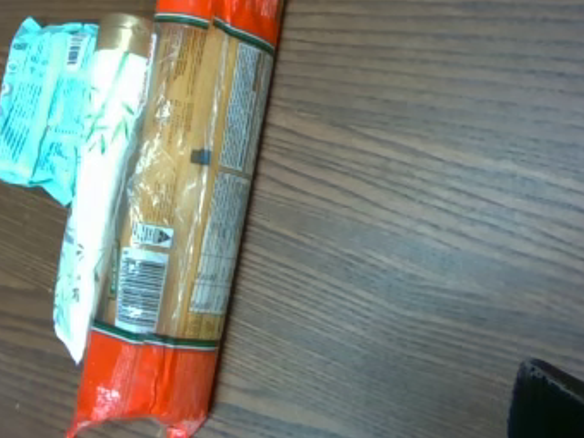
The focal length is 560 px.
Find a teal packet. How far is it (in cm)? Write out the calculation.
Location: (26, 155)
Opposite edges: (20, 184), (74, 25)
Size in pixels = sqrt((74 - 20)^2 + (184 - 25)^2) = 168 px
Real size ≈ 12.0 cm
Distance from the camera = focal length * real size / size in pixels = 560 * 12.0 / 168 = 40.0 cm
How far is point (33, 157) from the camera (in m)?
0.38
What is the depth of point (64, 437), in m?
0.37
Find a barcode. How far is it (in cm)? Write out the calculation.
Location: (141, 282)
Opposite edges: (132, 330), (145, 252)
Size in pixels = sqrt((145 - 132)^2 + (330 - 252)^2) = 79 px
Real size ≈ 4.3 cm
Distance from the camera = focal length * real size / size in pixels = 560 * 4.3 / 79 = 30.5 cm
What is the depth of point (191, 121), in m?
0.32
